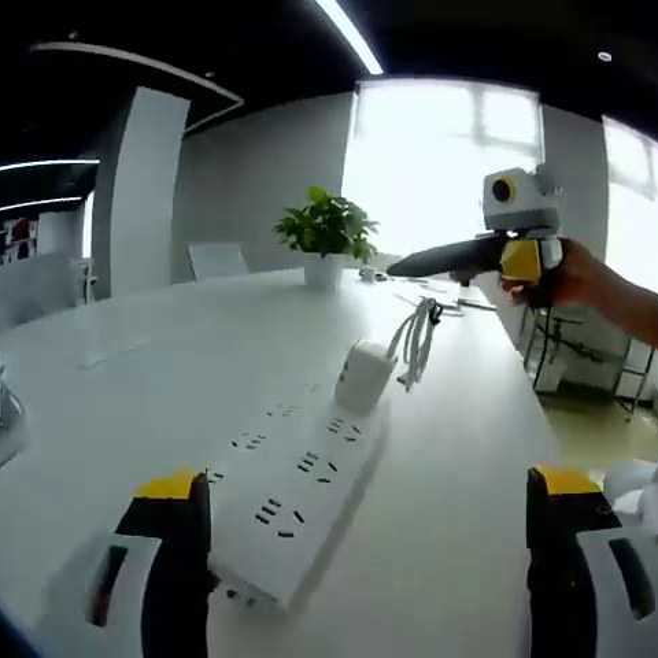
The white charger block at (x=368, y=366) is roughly 4 centimeters across.
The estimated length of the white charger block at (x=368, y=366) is 6 centimeters.
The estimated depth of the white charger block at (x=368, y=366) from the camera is 22 centimeters.
